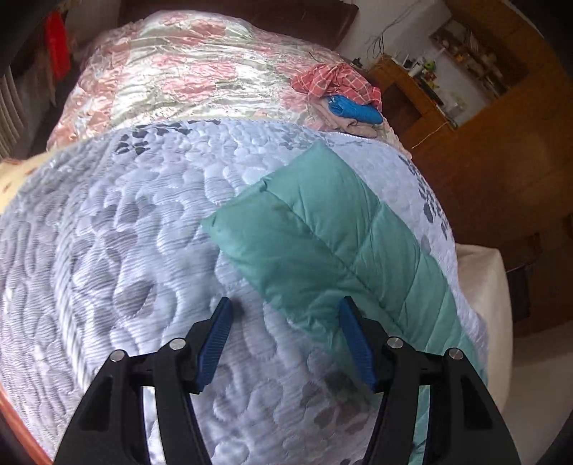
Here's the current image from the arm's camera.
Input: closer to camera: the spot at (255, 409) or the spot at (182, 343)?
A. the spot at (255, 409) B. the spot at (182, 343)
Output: B.
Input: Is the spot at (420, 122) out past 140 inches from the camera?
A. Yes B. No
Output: B.
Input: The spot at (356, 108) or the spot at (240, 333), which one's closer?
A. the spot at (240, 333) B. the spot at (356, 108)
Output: A.
